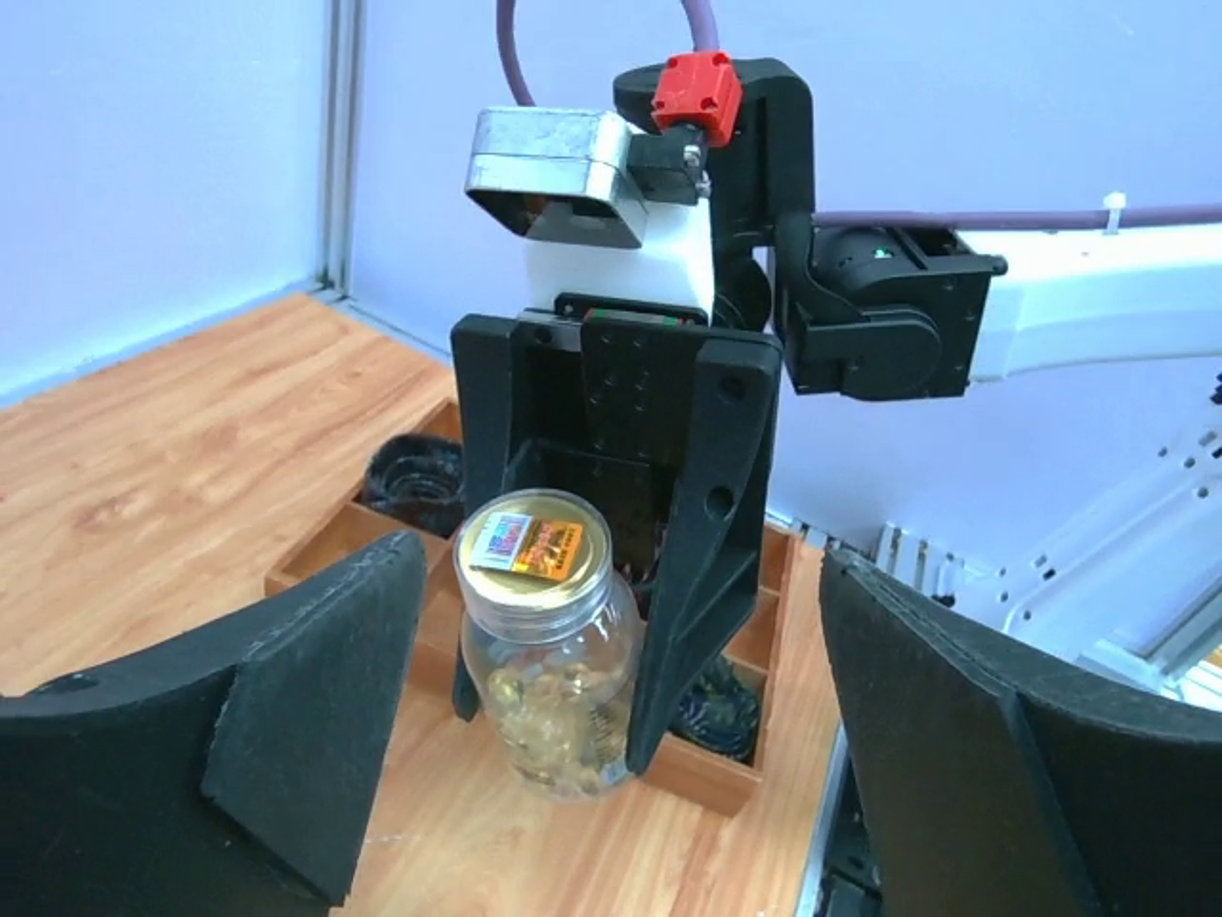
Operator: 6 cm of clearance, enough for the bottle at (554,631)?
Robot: Yes.
